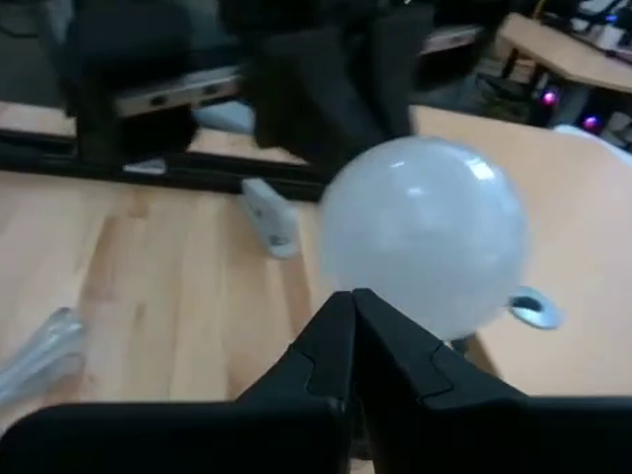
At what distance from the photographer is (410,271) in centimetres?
10.6

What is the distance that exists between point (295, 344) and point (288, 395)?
0.02 meters

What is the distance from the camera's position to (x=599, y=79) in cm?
202.7

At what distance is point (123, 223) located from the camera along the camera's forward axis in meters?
0.51

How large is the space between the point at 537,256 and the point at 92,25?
0.65 m

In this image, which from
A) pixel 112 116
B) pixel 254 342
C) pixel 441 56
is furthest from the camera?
pixel 254 342

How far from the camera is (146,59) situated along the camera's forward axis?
0.460 ft

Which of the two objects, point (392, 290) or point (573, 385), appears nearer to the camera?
point (392, 290)

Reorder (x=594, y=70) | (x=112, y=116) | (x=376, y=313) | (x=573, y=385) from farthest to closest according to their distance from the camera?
(x=594, y=70) → (x=573, y=385) → (x=112, y=116) → (x=376, y=313)

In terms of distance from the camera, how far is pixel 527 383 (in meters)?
0.45

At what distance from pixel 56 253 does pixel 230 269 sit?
0.17m

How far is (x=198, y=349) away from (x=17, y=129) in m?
0.41

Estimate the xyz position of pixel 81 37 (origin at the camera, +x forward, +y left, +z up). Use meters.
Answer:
(0.135, 0.072, 0.061)

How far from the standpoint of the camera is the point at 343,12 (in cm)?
17.4

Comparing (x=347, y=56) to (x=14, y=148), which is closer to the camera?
(x=347, y=56)

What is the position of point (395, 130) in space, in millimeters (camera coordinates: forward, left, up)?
(163, -29, 39)

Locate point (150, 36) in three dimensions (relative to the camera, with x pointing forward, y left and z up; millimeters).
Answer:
(140, 52, 64)

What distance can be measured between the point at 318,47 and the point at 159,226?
0.41m

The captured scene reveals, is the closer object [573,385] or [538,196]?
[573,385]

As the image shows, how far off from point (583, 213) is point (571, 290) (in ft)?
0.89

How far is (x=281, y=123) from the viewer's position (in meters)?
0.18

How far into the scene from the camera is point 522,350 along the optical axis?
19.01 inches

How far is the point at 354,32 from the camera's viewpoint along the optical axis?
168mm
